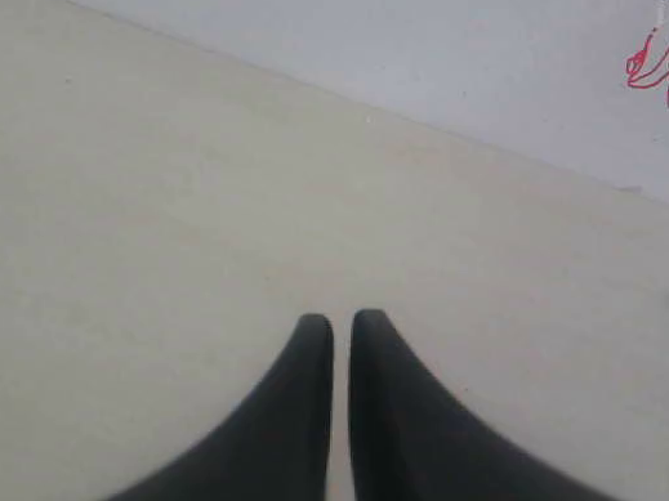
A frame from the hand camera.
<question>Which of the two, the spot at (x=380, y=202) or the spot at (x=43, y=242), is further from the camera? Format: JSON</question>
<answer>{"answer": "spot at (x=380, y=202)"}</answer>
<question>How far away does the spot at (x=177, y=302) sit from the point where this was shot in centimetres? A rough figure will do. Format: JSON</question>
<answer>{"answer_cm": 37}</answer>
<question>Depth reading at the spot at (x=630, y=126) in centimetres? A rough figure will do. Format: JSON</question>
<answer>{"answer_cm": 68}</answer>
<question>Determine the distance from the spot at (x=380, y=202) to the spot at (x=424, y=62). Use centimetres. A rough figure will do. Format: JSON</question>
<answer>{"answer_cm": 21}</answer>
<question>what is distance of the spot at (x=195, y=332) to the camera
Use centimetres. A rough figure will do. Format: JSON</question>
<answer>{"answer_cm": 36}</answer>
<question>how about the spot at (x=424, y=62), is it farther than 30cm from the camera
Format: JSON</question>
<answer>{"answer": true}</answer>
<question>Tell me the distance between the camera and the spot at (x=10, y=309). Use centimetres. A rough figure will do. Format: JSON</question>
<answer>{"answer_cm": 34}</answer>
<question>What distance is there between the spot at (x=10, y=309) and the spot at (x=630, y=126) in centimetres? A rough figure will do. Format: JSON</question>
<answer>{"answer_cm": 61}</answer>
